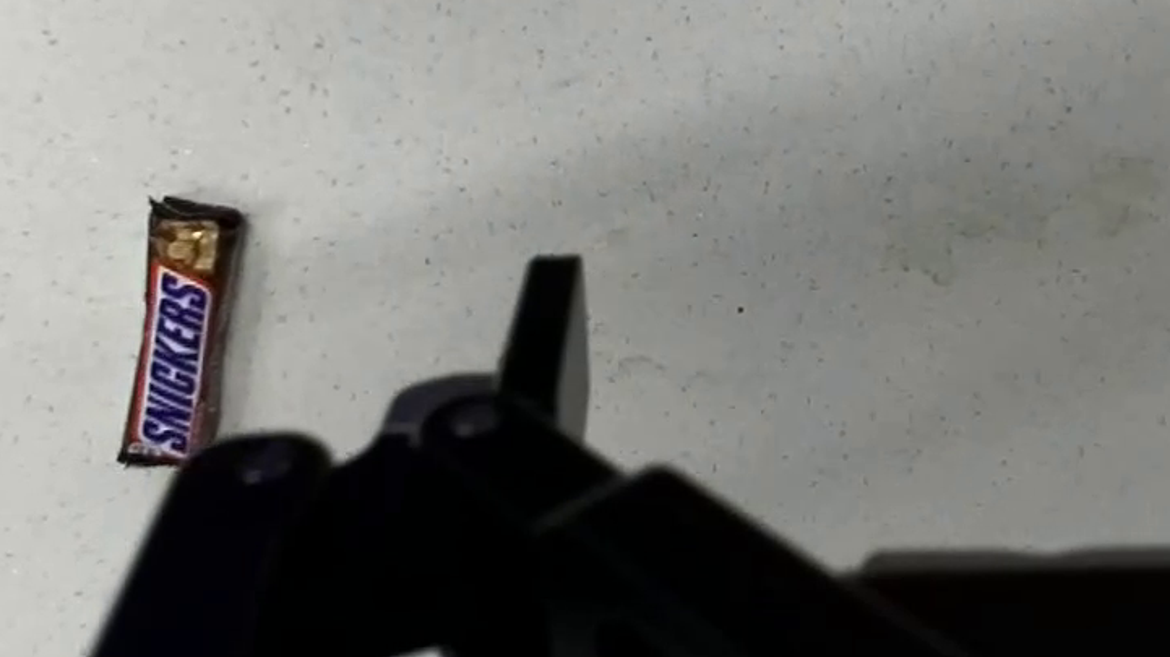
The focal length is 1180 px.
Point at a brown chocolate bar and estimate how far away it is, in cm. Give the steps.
Position in the image: (184, 339)
Endpoints: (166, 464), (199, 203)
Apparent span = sqrt((199 - 166)^2 + (464 - 203)^2) = 263 px
Physical span: about 11.0 cm
Distance from the camera = focal length * physical span / apparent span = 1180 * 11.0 / 263 = 49.4 cm
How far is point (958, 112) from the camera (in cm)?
53.2
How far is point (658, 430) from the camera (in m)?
0.542
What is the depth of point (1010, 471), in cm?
58.1
